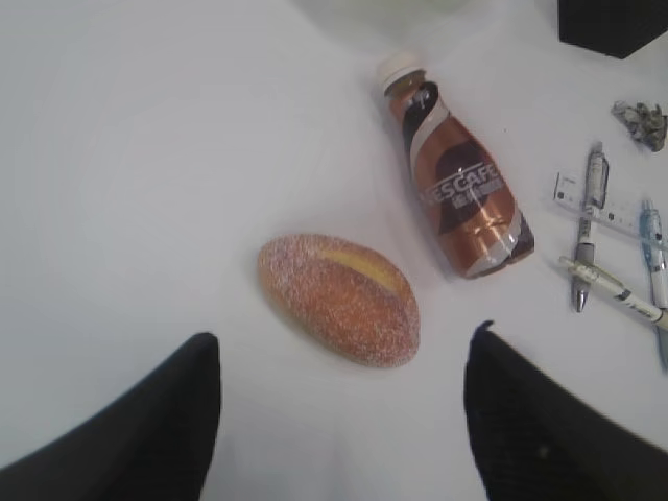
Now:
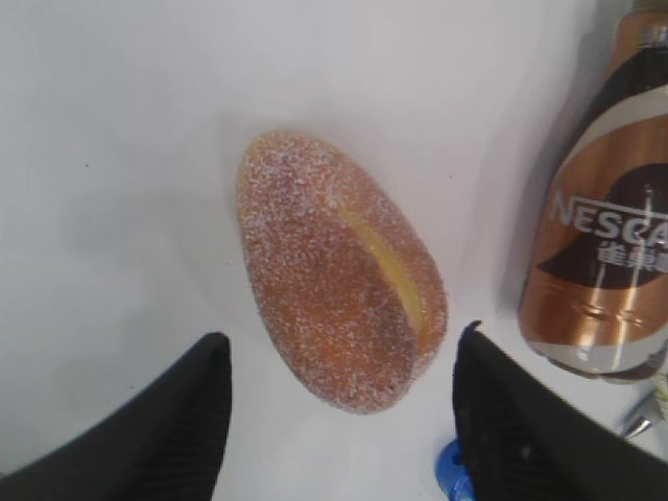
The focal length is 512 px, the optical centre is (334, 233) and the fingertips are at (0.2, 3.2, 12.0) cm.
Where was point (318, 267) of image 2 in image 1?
[323, 280]
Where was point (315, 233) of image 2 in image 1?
[312, 267]
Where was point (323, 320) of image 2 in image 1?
[342, 303]
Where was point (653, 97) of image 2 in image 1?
[425, 125]
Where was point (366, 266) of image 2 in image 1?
[345, 268]
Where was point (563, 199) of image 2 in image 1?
[423, 195]
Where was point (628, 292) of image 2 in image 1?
[481, 212]
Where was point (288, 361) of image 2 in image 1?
[340, 342]
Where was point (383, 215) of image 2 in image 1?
[338, 243]
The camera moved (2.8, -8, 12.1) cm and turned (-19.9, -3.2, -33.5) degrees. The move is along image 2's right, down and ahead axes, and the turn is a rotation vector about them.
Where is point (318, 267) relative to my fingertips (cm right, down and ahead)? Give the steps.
Same point in image 1: (323, 280)
Lens distortion: small
With the camera's turn undone = (323, 280) rotated by (19.9, 3.2, 33.5) degrees = (378, 103)
Parallax in y = 103 - 267 = -164 px
Pixels from centre = 103 - 233 = -130 px
Depth = (focal length * move down - pixels from centre * move ahead) / parallax = (512 * (-8) - (-130) * 12.1) / (-164) = (-4096 - (-1573)) / (-164) = -2523 / (-164) = 15.4 cm
Right of the camera = (x - centre x) * depth / focal length = (318 - 334) * 15.4 / 512 = -0.5 cm
Down from the camera = (y - centre y) * depth / focal length = (267 - 233) * 15.4 / 512 = 1.0 cm
From the fingertips = (right, down, depth) - fingertips = (-0.5, 1.0, 15.4) - (0.2, 3.2, 12.0) = (-0.7, -2.2, 3.4) cm
Between the fingers? no
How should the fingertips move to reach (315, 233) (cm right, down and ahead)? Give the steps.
Same point in image 1: (312, 267)
Lens distortion: small
With the camera's turn undone = (312, 267) rotated by (19.9, 3.2, 33.5) degrees = (376, 85)
Parallax in y = 85 - 233 = -148 px
Pixels from centre = 85 - 233 = -148 px
Depth = (focal length * move down - pixels from centre * move ahead) / parallax = (512 * (-8) - (-148) * 12.1) / (-148) = (-4096 - (-1790.8)) / (-148) = -2305.2 / (-148) = 15.6 cm
Right of the camera = (x - centre x) * depth / focal length = (315 - 334) * 15.6 / 512 = -0.6 cm
Down from the camera = (y - centre y) * depth / focal length = (233 - 233) * 15.6 / 512 = 0.0 cm
From the fingertips = (right, down, depth) - fingertips = (-0.6, 0.0, 15.6) - (0.2, 3.2, 12.0) = (-0.8, -3.2, 3.6) cm
Between the fingers? no
